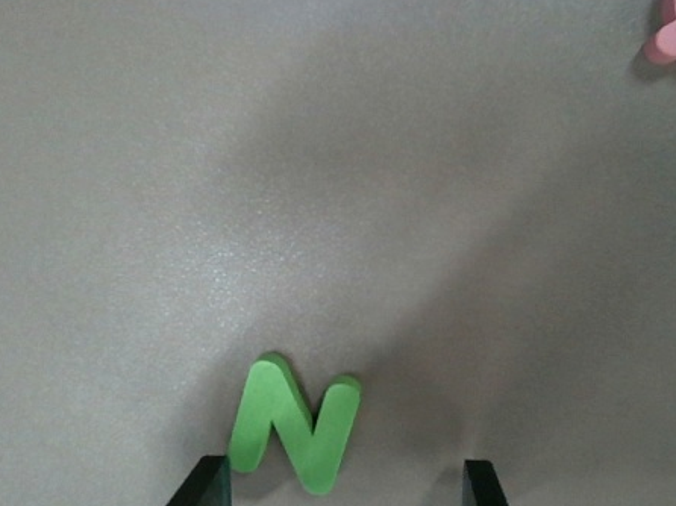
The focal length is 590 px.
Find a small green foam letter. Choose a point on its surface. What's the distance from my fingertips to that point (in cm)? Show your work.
Where the fingertips would meet: pixel (345, 502), depth ≈ 16.4 cm
Small green foam letter: pixel (272, 403), depth ≈ 15.2 cm
Ahead = object depth - fingertip depth = 15.2 - 16.4 = -1.2 cm
Right of the fingertips ≈ -1.8 cm
Down from the fingertips ≈ -3.0 cm
Total distance = √(ahead² + right² + down²) = √((-1.2)² + (-1.8)² + (-3.0)²) = 3.7 cm
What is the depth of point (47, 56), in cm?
14.8
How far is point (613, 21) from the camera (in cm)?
14.2
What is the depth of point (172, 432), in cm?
16.2
